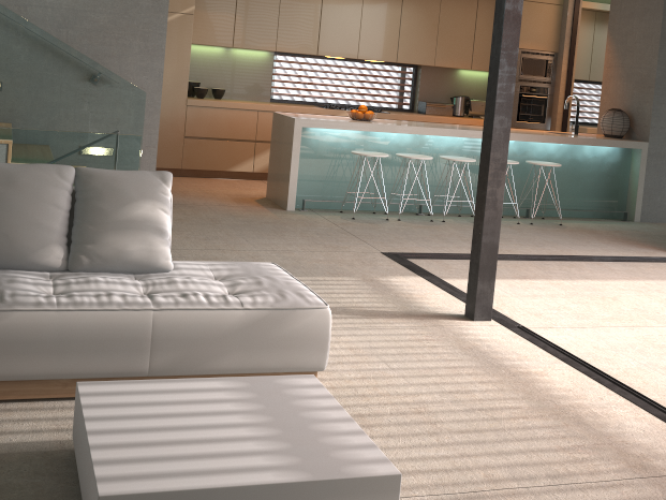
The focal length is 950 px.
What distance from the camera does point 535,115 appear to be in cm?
1220

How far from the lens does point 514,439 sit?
4035 mm

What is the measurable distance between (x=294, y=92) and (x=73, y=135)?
6.98 m

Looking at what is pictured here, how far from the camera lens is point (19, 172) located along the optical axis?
175 inches

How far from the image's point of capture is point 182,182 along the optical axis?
412 inches

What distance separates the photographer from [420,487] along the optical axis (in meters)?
3.52

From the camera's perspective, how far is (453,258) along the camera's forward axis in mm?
7693

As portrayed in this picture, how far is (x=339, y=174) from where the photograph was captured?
950 cm

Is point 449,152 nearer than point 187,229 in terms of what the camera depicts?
No

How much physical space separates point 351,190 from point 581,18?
16.1ft

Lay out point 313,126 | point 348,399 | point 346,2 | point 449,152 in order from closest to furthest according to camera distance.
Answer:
point 348,399 < point 313,126 < point 449,152 < point 346,2

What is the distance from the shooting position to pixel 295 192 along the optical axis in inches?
363

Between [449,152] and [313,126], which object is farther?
[449,152]

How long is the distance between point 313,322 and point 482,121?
8.17m

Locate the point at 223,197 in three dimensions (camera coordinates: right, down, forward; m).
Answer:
(-1.11, -0.53, 9.67)

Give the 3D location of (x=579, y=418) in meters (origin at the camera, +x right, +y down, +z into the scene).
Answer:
(1.10, 0.74, 4.33)

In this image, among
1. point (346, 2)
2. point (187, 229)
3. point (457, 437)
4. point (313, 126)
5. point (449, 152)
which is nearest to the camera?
point (457, 437)

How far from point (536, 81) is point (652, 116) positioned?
2.08 m

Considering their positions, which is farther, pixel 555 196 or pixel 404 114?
pixel 404 114

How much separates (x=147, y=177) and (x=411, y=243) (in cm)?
383

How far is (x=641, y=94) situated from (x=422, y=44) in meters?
2.80

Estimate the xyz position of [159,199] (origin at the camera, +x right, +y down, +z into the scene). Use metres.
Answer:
(-0.84, -0.25, 4.64)

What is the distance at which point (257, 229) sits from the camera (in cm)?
815
